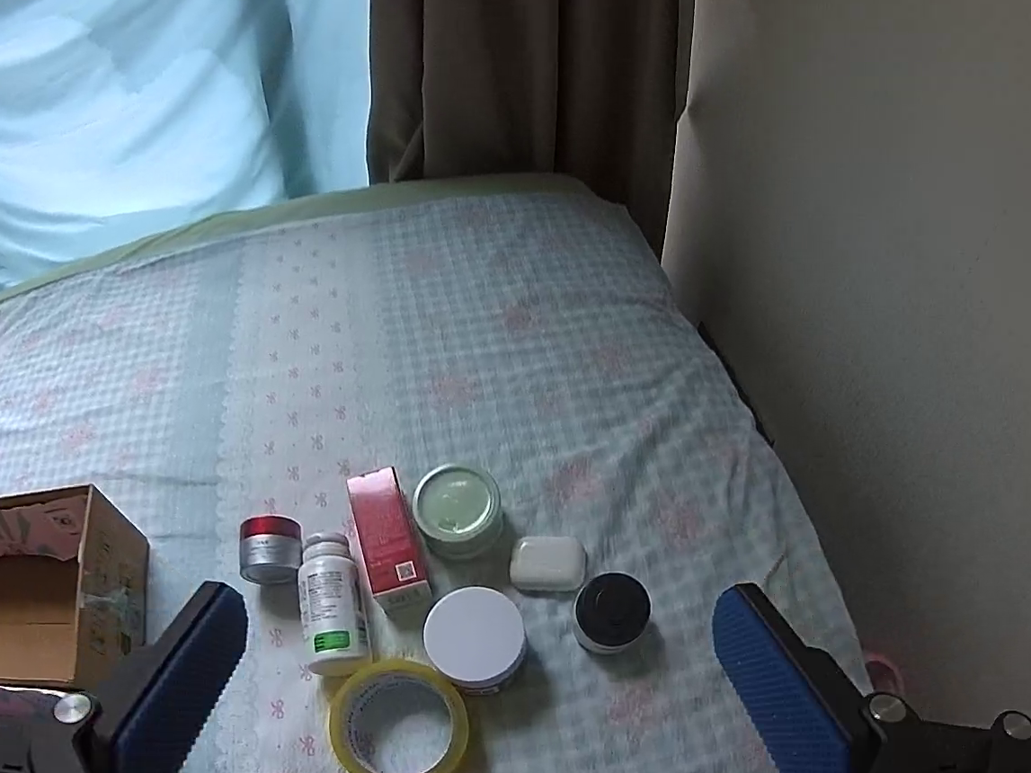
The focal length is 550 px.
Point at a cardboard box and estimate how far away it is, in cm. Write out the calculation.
Position in the image: (394, 565)
Edges: (372, 472), (403, 607)
Size in the image = sqrt((403 - 372)**2 + (607 - 472)**2) = 139 px
Real size ~ 11.0 cm
Distance = focal length * real size / size in the image = 550 * 11.0 / 139 = 43.5 cm
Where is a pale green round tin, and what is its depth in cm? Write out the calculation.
Position in the image: (454, 501)
Edges: (441, 465), (477, 555)
Size in the image = sqrt((477 - 441)**2 + (555 - 465)**2) = 97 px
Real size ~ 7.6 cm
Distance = focal length * real size / size in the image = 550 * 7.6 / 97 = 43.1 cm
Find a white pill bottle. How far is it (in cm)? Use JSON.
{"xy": [333, 618], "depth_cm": 36.8}
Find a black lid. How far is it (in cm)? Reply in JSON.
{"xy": [613, 606], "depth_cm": 36.5}
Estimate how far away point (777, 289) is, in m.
0.622
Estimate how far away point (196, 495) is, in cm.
47.5
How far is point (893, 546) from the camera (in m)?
0.465
